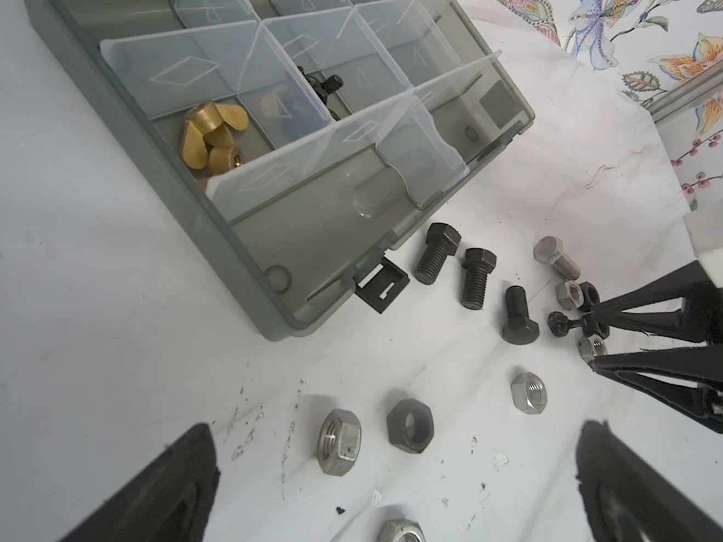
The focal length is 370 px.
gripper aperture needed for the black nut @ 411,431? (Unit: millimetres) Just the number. 27
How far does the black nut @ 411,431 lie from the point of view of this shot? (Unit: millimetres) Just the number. 205
